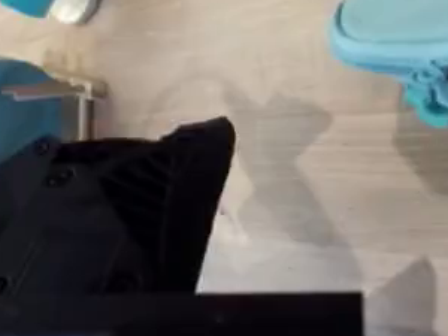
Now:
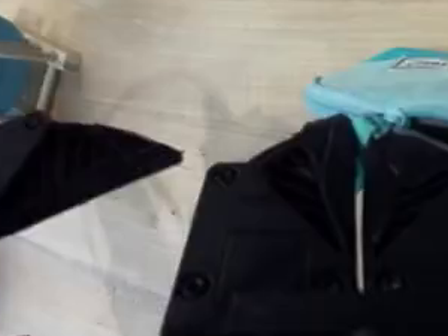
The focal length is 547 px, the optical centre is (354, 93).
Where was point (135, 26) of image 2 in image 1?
[146, 38]
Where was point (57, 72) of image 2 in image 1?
[89, 102]
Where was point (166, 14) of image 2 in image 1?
[171, 18]
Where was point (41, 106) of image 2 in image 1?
[82, 139]
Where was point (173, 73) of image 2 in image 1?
[191, 75]
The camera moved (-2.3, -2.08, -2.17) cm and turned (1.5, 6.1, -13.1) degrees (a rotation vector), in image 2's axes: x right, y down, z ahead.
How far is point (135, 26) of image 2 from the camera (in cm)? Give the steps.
Same point in image 1: (146, 38)
Lens distortion: small
Corrected for the turn = (146, 38) rotated by (-1.5, -6.1, 13.1) degrees = (95, -4)
Parallax in x = 95 - 135 = -40 px
Pixels from centre = 95 - 354 = -259 px
Depth = (focal length * move right - pixels from centre * move ahead) / parallax = (547 * (-2.3) - (-259) * (-2.17)) / (-40) = (-1258.1 - 562.03) / (-40) = -1820.13 / (-40) = 45.5 cm
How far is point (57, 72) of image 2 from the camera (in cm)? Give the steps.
Same point in image 1: (89, 102)
Lens distortion: small
Corrected for the turn = (89, 102) rotated by (-1.5, -6.1, 13.1) degrees = (17, 46)
Parallax in x = 17 - 57 = -40 px
Pixels from centre = 17 - 354 = -337 px
Depth = (focal length * move right - pixels from centre * move ahead) / parallax = (547 * (-2.3) - (-337) * (-2.17)) / (-40) = (-1258.1 - 731.29) / (-40) = -1989.39 / (-40) = 49.7 cm
